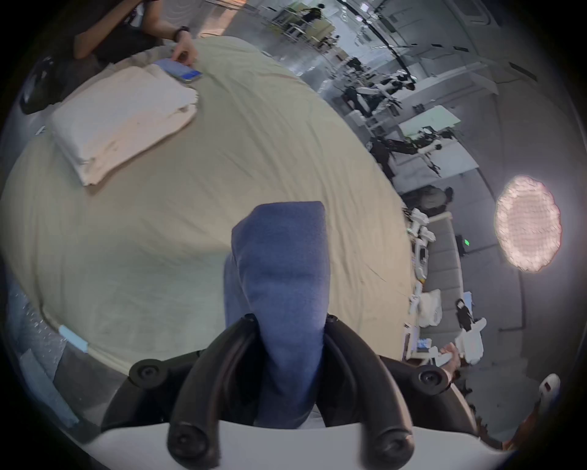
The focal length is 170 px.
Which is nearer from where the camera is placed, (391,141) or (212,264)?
(212,264)

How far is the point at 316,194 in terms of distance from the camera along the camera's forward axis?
45.1cm

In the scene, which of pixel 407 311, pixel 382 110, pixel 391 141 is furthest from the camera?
pixel 382 110

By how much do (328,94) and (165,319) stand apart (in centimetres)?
359.9

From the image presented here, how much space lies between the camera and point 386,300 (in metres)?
0.607

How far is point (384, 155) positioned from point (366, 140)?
0.820m

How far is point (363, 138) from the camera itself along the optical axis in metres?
2.775

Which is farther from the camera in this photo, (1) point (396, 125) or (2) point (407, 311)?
(1) point (396, 125)

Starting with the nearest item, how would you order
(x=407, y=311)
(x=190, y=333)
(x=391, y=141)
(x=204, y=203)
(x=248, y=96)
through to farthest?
(x=190, y=333) < (x=204, y=203) < (x=248, y=96) < (x=407, y=311) < (x=391, y=141)

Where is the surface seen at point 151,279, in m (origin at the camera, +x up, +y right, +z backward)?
(-0.060, -0.194, -0.180)

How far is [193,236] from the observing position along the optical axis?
0.234 meters

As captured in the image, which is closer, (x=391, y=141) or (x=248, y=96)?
(x=248, y=96)

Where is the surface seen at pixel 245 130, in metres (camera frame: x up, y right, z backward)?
(0.244, -0.113, -0.344)

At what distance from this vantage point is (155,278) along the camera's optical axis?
18.4 cm

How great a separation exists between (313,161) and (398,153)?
157.58 inches

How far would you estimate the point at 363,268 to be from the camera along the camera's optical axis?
1.725 ft

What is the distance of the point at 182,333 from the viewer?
18.6 cm

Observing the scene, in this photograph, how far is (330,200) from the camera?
1.604 feet

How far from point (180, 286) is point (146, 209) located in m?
0.124

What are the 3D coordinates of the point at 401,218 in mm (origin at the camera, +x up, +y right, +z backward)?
(124, 758, -1073)

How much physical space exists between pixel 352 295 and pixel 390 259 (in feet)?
1.285

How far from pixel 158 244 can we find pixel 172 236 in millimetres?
24

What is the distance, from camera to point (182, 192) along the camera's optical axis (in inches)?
9.17
